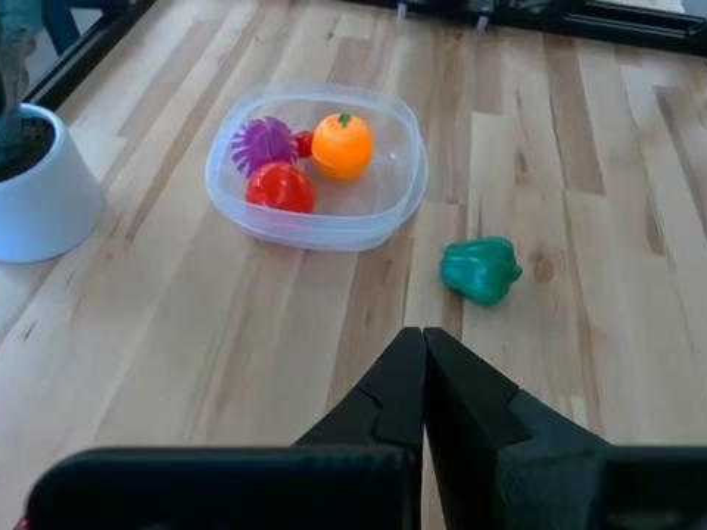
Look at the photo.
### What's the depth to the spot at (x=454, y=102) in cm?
51.5 centimeters.

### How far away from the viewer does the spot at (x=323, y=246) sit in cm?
38.3 centimeters.

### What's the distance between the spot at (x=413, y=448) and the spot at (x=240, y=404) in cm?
28.3 centimeters.

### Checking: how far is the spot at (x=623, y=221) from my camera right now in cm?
41.2 centimeters.

